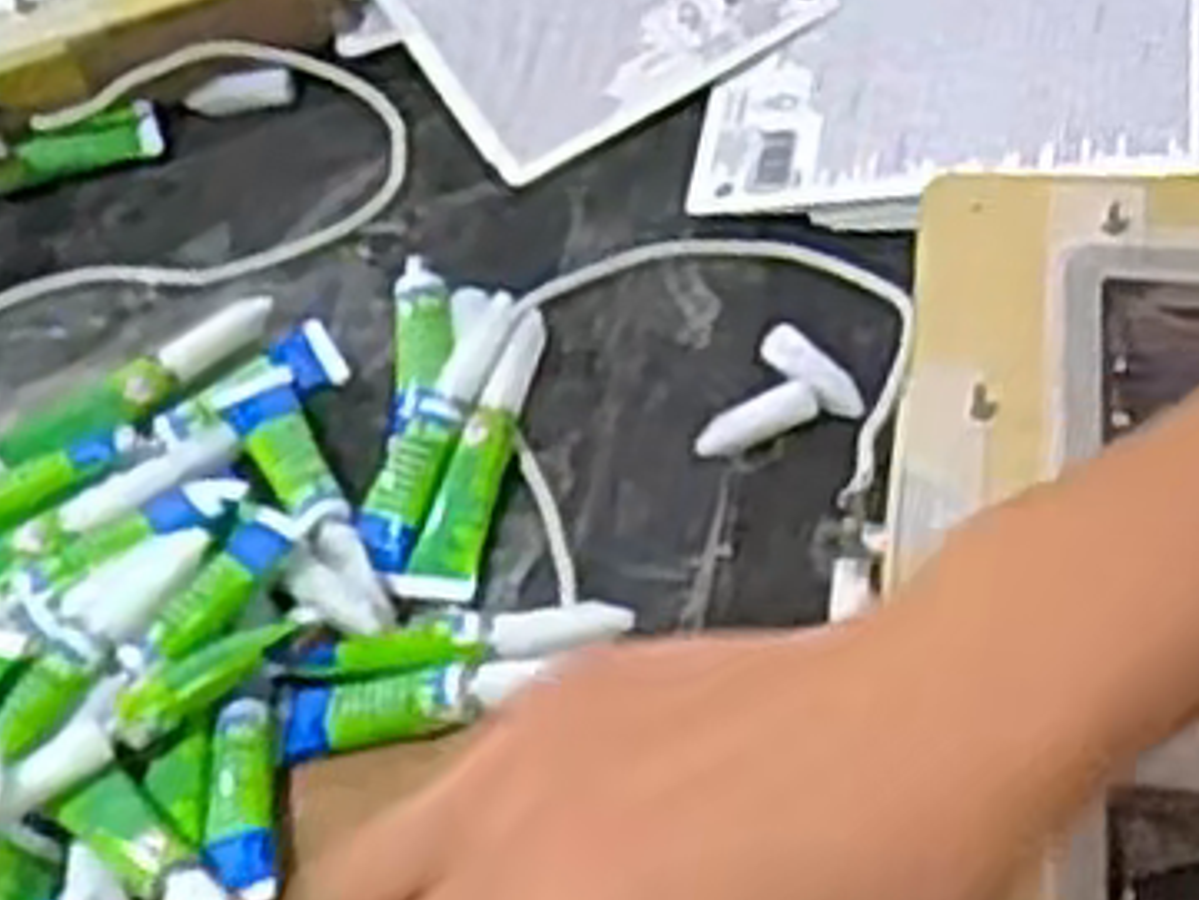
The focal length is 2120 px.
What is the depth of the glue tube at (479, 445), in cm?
54.1
